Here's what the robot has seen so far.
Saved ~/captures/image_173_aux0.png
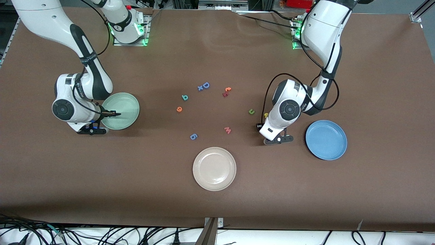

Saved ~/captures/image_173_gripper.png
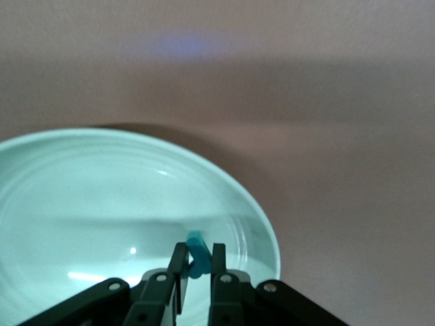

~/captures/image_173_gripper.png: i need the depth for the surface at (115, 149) 0.139m.
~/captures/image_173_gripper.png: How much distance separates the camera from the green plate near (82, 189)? 0.150m.
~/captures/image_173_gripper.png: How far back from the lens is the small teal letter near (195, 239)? 0.159m.
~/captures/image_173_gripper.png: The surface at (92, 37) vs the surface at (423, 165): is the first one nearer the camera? Yes.
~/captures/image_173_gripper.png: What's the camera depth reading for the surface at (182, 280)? 0.136m.
